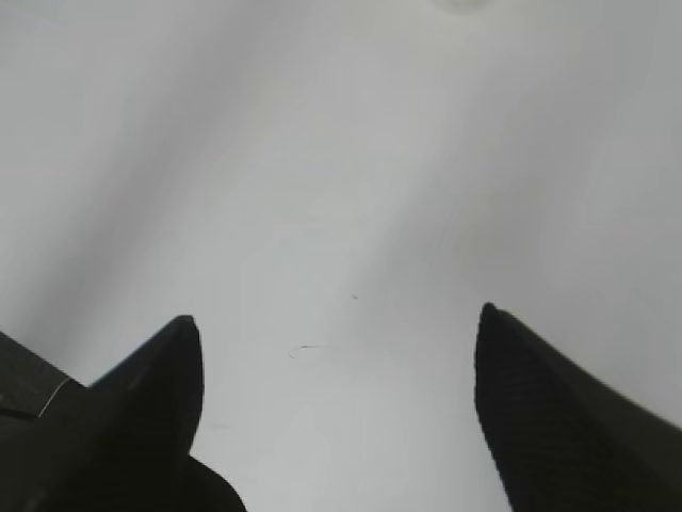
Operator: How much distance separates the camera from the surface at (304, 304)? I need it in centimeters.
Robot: 35.0cm
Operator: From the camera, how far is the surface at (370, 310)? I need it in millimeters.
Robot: 346mm
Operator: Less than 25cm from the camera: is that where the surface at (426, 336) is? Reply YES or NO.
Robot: NO
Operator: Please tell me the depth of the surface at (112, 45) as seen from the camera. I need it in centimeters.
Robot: 39.8cm
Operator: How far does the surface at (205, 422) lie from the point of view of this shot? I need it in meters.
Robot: 0.338m
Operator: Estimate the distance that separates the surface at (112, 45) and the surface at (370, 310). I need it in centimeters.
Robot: 27.8cm
